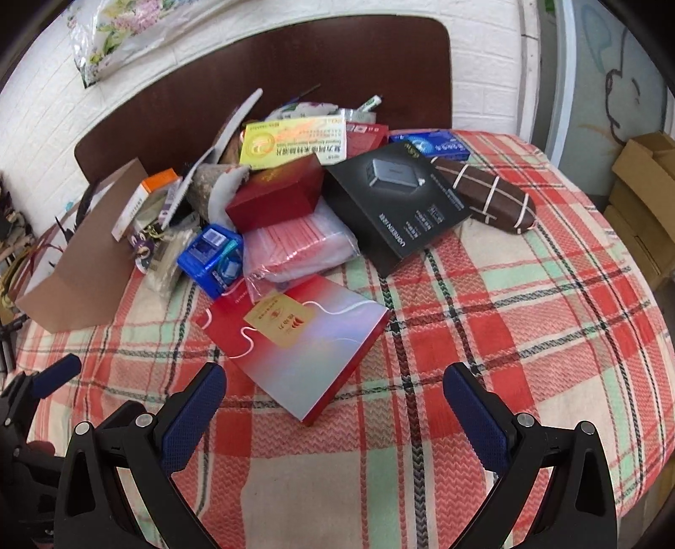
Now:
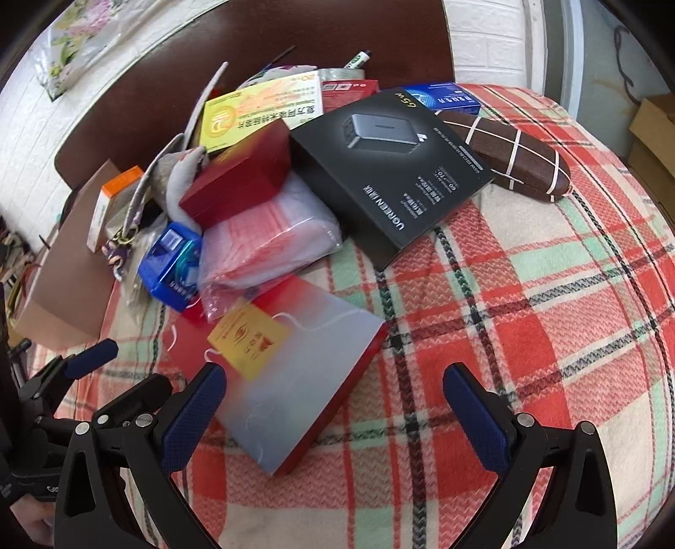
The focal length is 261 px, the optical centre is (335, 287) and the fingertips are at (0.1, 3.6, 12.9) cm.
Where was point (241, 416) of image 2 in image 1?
[274, 377]
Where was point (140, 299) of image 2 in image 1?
[169, 287]
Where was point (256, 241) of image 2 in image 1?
[297, 245]
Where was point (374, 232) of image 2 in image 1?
[383, 248]
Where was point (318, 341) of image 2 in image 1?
[339, 322]
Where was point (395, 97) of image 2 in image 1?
[404, 148]
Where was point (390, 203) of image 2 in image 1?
[396, 227]
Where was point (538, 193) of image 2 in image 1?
[507, 227]
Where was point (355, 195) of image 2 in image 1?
[373, 220]
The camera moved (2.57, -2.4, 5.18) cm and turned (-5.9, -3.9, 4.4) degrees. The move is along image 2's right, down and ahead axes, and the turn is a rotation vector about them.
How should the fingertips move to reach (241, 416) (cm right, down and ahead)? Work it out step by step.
In image 1: (274, 377)
Lens distortion: too large to triangulate
Depth by eye: about 12.1 cm
Right of the camera: about -5.1 cm
Down from the camera: about 6.9 cm
Offset = (right, down, depth) - fingertips = (-5.1, 6.9, 12.1) - (0.1, 3.6, 12.9) = (-5.2, 3.3, -0.8) cm
Between the fingers? no
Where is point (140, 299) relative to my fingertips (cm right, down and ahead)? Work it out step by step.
In image 1: (169, 287)
Lens distortion: too large to triangulate
Depth by eye: about 19.8 cm
Right of the camera: about -18.7 cm
Down from the camera: about 1.1 cm
Offset = (right, down, depth) - fingertips = (-18.7, 1.1, 19.8) - (0.1, 3.6, 12.9) = (-18.8, -2.5, 6.9) cm
Between the fingers? no
